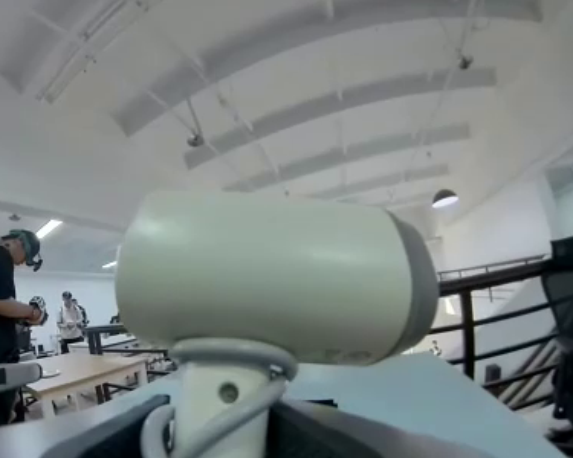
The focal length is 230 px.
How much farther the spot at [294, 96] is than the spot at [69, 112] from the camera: 5.2 feet.
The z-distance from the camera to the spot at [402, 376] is 2.3 feet.
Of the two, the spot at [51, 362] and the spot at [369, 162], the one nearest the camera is the spot at [51, 362].
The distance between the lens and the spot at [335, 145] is 16.0 feet.
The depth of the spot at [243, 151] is 14.2 feet.
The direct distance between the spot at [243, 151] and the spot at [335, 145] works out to 6.1 feet.
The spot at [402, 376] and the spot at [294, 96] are 12.1 feet apart.
